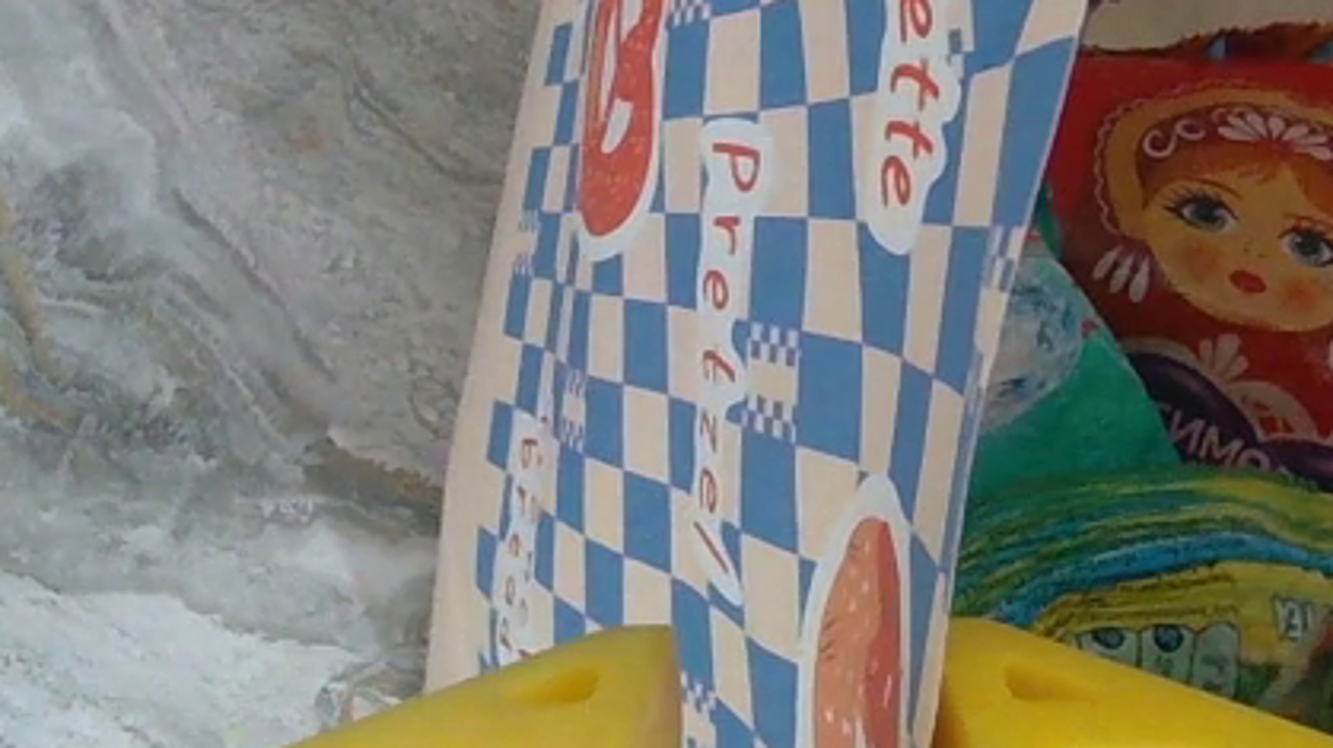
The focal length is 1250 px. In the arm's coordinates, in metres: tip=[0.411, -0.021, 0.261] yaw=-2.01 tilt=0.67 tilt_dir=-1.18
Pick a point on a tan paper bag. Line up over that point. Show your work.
Tan paper bag: at (828, 189)
Where the gripper would land: (793, 688)
Gap right in the picture: about 0.007 m
Gap up in the picture: about 0.037 m
Picture right, in the arm's axes = (cos(yaw), sin(yaw)) = (cos(-2.01), sin(-2.01)) = (-0.425, -0.905)
Picture up, in the arm's axes = (-sin(yaw), cos(yaw)) = (0.905, -0.425)
Move = gap right * picture right + gap up * picture up = 0.007 * (-0.425, -0.905) + 0.037 * (0.905, -0.425) = (0.031, -0.022) m
Goal = tip + move = (0.411, -0.021) + (0.031, -0.022) = (0.442, -0.043) m
Distance to move = sqrt(0.031^2 + (-0.022)^2) = 0.038 m
Already lined up (within 0.02 m)? 0.038 >= 0.02, so no
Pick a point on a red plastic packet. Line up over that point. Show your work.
Red plastic packet: at (1277, 237)
Where the gripper would land: (793, 688)
Gap right in the picture: about 0.159 m
Gap up in the picture: about 0.036 m
Picture right, in the arm's axes = (cos(yaw), sin(yaw)) = (cos(-2.01), sin(-2.01)) = (-0.425, -0.905)
Picture up, in the arm's axes = (-sin(yaw), cos(yaw)) = (0.905, -0.425)
Move = gap right * picture right + gap up * picture up = 0.159 * (-0.425, -0.905) + 0.036 * (0.905, -0.425) = (-0.035, -0.159) m
Goal = tip + move = (0.411, -0.021) + (-0.035, -0.159) = (0.376, -0.180) m
Distance to move = sqrt((-0.035)^2 + (-0.159)^2) = 0.163 m
Already lined up (within 0.02 m)? 0.163 >= 0.02, so no
